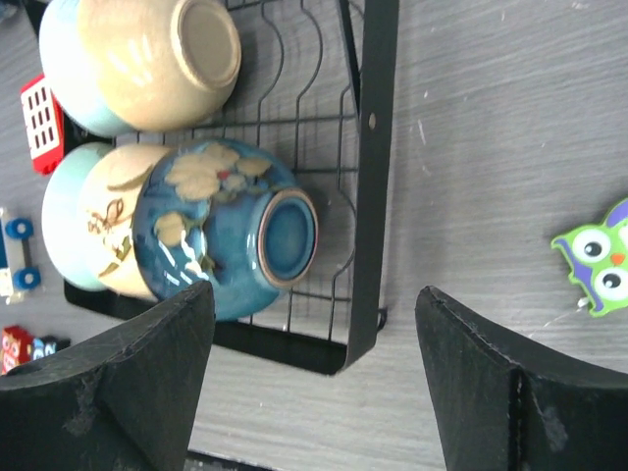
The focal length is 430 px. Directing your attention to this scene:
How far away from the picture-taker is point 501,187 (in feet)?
0.862

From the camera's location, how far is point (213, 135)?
378 mm

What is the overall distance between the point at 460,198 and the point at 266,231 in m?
0.130

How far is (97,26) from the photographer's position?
0.276 m

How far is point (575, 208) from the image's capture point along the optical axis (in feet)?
0.798

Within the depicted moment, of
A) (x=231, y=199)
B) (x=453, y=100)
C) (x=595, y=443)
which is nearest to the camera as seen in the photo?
(x=595, y=443)

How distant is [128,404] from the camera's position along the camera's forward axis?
83 mm

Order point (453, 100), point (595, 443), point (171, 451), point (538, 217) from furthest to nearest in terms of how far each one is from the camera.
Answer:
point (453, 100) → point (538, 217) → point (171, 451) → point (595, 443)

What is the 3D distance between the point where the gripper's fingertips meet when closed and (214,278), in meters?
0.101

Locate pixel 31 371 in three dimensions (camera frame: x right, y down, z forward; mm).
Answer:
(-49, 23, 73)

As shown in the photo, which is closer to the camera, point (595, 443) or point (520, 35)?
point (595, 443)

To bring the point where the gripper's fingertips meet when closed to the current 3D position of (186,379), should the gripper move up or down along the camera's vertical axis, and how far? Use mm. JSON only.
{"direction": "down", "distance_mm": 20}

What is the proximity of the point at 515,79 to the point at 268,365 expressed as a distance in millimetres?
286

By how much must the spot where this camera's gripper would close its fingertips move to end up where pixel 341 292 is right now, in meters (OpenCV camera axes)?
(0.022, 0.024, 0.177)

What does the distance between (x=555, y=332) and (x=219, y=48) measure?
28.6cm

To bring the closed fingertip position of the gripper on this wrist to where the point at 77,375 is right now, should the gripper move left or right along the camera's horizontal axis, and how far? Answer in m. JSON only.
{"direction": "left", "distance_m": 0.039}

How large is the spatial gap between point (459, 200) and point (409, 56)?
10.4cm

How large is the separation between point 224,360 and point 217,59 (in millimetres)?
258

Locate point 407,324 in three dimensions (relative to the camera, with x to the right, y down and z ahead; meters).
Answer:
(0.067, 0.063, 0.300)

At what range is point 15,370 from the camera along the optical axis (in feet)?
0.250

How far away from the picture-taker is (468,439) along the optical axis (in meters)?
0.096

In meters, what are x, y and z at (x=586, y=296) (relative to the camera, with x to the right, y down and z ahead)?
(0.159, 0.036, 0.242)

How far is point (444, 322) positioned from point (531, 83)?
202 millimetres

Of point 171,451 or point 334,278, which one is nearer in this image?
point 171,451

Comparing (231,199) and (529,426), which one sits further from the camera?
(231,199)

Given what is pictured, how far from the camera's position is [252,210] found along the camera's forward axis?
0.234 m

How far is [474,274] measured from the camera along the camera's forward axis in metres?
0.275
